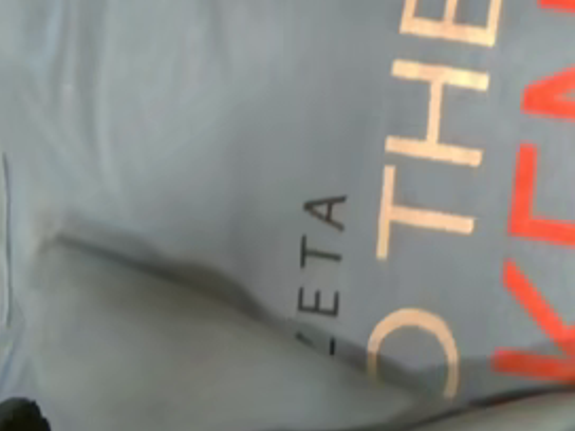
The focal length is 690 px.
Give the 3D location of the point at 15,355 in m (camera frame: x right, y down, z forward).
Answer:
(-0.095, 0.049, 0.252)

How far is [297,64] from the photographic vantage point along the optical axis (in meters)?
0.232

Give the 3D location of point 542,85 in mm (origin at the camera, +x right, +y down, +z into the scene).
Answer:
(85, -43, 221)

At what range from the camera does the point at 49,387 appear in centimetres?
25.1

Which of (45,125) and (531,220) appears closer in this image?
(531,220)

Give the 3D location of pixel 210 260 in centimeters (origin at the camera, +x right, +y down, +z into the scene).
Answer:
(-2.6, 1.6, 24.1)

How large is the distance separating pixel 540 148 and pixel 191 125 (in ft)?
0.388

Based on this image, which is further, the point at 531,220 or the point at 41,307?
the point at 41,307

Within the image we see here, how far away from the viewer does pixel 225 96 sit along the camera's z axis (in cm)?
23.6

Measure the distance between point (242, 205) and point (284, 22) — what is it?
0.064 metres

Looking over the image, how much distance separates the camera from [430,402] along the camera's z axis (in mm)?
232

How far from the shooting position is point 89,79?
0.796 feet

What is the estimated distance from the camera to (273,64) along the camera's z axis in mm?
233

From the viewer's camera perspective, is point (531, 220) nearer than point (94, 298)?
Yes

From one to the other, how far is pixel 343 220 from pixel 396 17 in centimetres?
7.1

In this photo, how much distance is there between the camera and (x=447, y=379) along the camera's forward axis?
0.760ft

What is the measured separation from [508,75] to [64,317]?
0.174 meters

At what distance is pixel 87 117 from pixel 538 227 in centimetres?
15.8

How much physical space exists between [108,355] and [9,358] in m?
0.036

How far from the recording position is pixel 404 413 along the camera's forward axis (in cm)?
23.2

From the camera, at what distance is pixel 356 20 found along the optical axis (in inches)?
9.01
